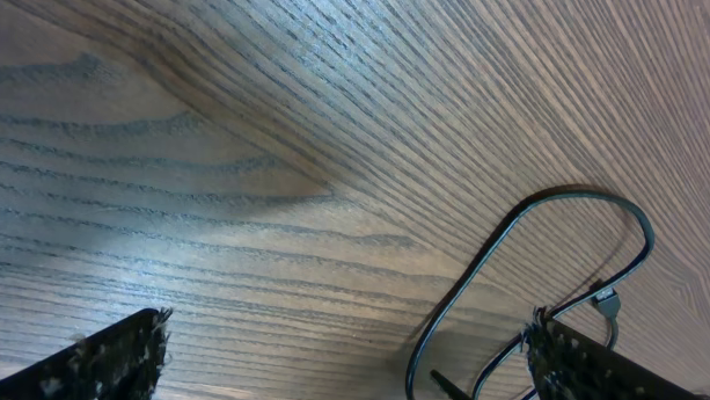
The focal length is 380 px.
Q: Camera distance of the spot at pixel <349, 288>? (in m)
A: 0.191 metres.
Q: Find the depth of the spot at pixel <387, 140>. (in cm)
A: 15.9 centimetres.
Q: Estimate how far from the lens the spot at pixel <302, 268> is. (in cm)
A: 17.4 centimetres.
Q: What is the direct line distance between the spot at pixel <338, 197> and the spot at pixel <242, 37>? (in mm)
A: 73 millimetres.
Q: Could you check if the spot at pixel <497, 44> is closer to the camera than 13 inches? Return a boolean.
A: True
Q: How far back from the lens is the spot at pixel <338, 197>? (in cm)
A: 16.3 centimetres.
